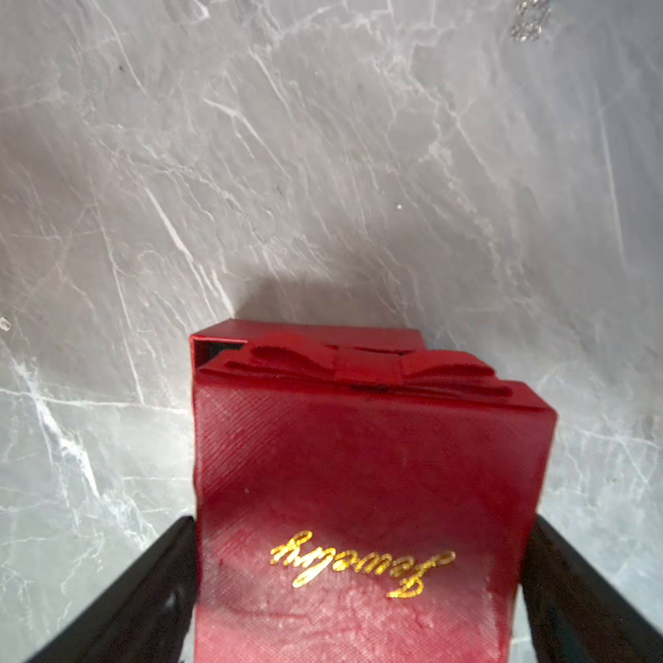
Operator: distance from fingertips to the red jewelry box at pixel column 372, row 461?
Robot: 0.023 m
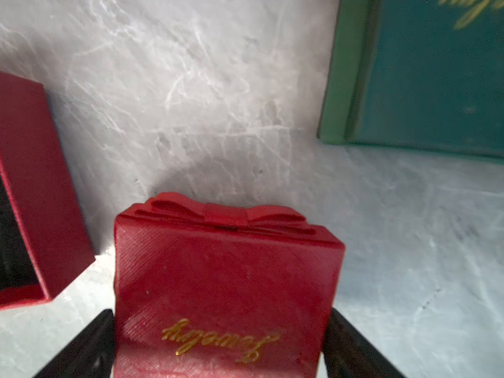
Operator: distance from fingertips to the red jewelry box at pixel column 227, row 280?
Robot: 0.021 m
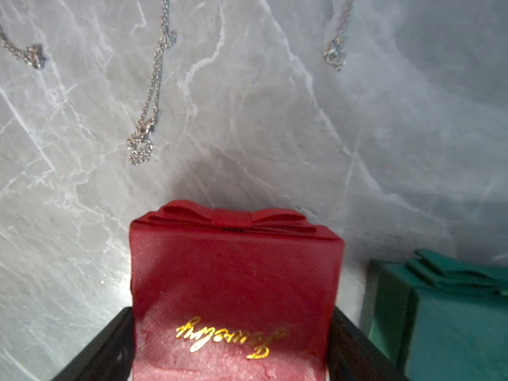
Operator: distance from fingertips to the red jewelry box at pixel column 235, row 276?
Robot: 0.023 m
